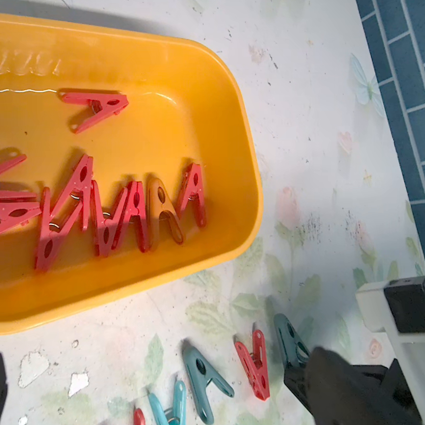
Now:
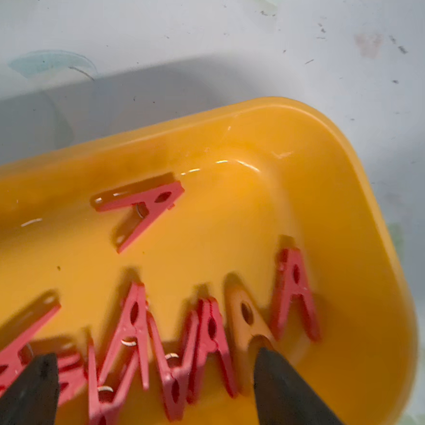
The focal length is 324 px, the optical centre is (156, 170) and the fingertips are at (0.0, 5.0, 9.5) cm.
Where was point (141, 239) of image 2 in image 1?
[91, 130]
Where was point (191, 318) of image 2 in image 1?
[122, 191]
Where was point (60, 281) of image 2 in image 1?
[25, 143]
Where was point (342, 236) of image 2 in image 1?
[228, 159]
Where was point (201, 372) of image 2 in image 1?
[125, 227]
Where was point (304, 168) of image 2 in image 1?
[209, 108]
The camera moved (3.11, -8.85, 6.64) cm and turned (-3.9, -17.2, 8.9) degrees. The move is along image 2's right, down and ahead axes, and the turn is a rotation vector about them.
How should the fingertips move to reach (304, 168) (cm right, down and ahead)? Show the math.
Same point in image 1: (209, 108)
Lens distortion: small
With the camera's turn undone = (209, 108) rotated by (3.9, 17.2, -8.9) degrees = (305, 61)
Shift in y = 61 − 168 = -107 px
Pixels from centre = 61 − 170 = -109 px
Depth = (focal length × move down − pixels from centre × move ahead) ÷ shift = (324 × (-8.85) − (-109) × 6.64) ÷ (-107) = (-2867.4 − (-723.76)) ÷ (-107) = -2143.64 ÷ (-107) = 20.0 cm
Right of the camera = (x − centre x) × depth ÷ focal length = (304 − 156) × 20.0 ÷ 324 = 9.1 cm
Down from the camera = (y − centre y) × depth ÷ focal length = (168 − 170) × 20.0 ÷ 324 = -0.1 cm
From the fingertips = (right, down, depth) − fingertips = (9.1, -0.1, 20.0) − (0.0, 5.0, 9.5) = (9.1, -5.1, 10.5) cm
Between the fingers? no
